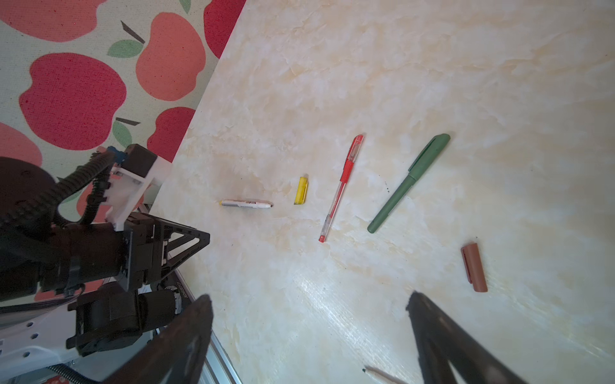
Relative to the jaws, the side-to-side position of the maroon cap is 16.2 cm to the right.
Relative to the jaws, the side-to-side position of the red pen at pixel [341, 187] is 4.4 cm to the right.
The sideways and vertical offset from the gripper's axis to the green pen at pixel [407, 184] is 11.6 cm to the right and 2.7 cm down.
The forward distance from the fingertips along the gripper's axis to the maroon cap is 9.4 cm.
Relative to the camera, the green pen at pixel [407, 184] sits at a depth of 25.8 cm.
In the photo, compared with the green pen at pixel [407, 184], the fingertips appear lower.
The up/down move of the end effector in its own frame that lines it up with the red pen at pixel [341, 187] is 5.1 cm down.
